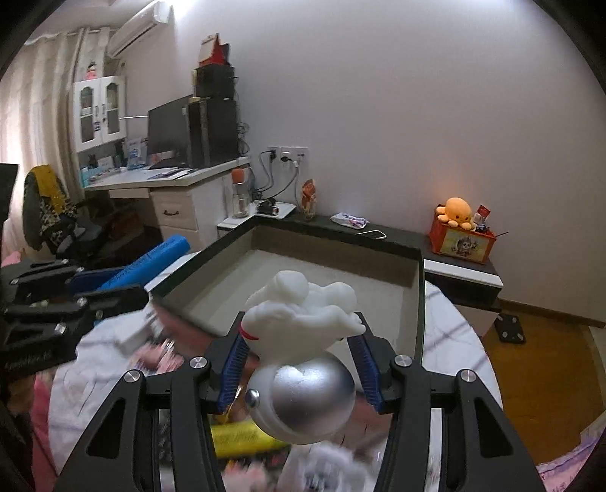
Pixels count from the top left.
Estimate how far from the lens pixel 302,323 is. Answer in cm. 9.1
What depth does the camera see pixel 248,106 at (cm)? 115.1
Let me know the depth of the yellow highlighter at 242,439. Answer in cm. 13.4
